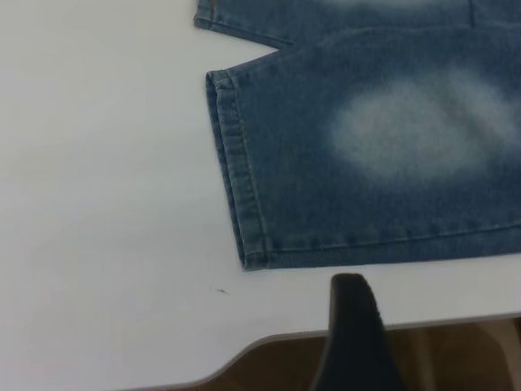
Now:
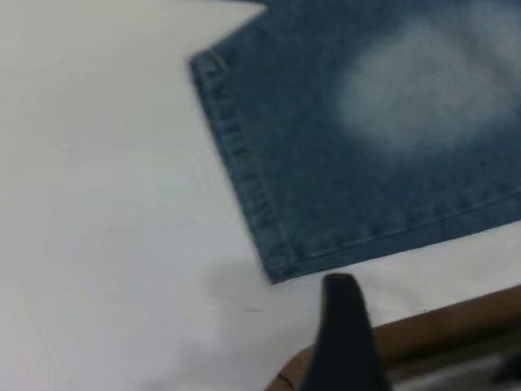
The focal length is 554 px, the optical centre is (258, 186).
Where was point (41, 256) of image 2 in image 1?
[28, 194]
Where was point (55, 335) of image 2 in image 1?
[17, 262]
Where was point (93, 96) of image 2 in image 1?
[118, 82]
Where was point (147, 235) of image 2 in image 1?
[131, 194]
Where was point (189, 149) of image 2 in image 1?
[189, 134]
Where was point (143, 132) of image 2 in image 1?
[152, 115]
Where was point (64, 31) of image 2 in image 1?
[109, 33]
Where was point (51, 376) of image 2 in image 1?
[0, 298]
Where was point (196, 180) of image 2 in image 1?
[188, 159]
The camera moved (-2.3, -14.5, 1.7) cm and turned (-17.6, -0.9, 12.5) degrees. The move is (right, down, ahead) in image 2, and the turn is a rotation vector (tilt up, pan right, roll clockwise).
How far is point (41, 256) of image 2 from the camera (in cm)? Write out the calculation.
Match in image 1: (28, 194)
Lens distortion: small
Corrected for the turn = (28, 194) rotated by (17.6, 0.9, -12.5) degrees = (20, 72)
Shift in y = 72 - 256 = -184 px
Pixels from centre = 72 - 186 = -114 px
Depth = (focal length * move down - pixels from centre * move ahead) / shift = (554 * (-14.5) - (-114) * 1.7) / (-184) = (-8033 - (-193.8)) / (-184) = -7839.2 / (-184) = 42.6 cm
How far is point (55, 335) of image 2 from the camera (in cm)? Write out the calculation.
Match in image 1: (17, 262)
Lens distortion: small
Corrected for the turn = (17, 262) rotated by (17.6, 0.9, -12.5) degrees = (33, 141)
Shift in y = 141 - 335 = -194 px
Pixels from centre = 141 - 186 = -45 px
Depth = (focal length * move down - pixels from centre * move ahead) / shift = (554 * (-14.5) - (-45) * 1.7) / (-194) = (-8033 - (-76.5)) / (-194) = -7956.5 / (-194) = 41.0 cm
